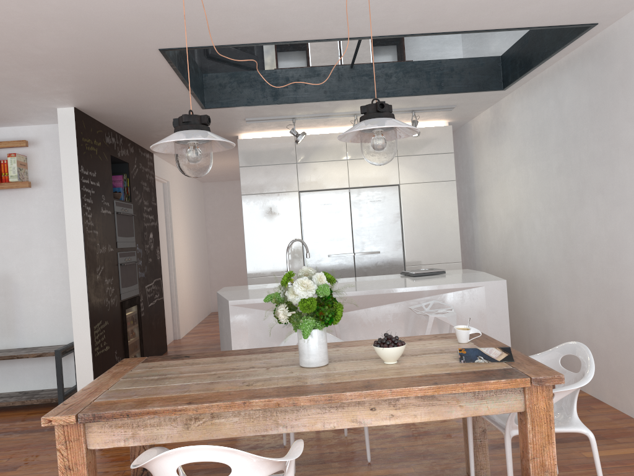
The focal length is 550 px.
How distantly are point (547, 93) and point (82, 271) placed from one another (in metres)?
4.03

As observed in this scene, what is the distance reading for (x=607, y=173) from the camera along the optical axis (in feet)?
11.9

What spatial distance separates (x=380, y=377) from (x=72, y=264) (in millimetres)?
3264

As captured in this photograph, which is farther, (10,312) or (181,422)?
(10,312)

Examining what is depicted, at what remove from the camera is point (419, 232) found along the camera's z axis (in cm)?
613

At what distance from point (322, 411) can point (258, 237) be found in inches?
163

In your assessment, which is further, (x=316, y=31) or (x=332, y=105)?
(x=332, y=105)

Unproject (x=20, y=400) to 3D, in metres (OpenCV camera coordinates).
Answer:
(-2.53, 1.39, 4.68)

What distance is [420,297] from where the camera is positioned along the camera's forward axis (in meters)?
4.24

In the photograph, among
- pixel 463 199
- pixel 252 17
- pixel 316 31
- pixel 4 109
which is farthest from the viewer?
pixel 463 199

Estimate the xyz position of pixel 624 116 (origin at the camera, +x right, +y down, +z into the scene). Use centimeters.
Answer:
(190, -75, 340)

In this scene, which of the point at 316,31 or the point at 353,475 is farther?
the point at 316,31

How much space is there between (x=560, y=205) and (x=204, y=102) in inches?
121

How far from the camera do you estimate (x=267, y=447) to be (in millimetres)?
3477

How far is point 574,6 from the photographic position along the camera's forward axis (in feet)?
10.2

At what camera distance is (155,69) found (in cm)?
369

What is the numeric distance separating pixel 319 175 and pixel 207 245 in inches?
200

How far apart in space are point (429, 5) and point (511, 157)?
2586 millimetres

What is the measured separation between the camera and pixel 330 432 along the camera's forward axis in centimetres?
365

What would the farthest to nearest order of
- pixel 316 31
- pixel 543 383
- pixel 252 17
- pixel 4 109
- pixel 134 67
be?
pixel 4 109 → pixel 134 67 → pixel 316 31 → pixel 252 17 → pixel 543 383

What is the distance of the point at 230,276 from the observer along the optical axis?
10632mm

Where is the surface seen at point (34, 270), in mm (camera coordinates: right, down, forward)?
(-2583, 297, 5018)

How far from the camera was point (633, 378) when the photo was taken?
3.50 m
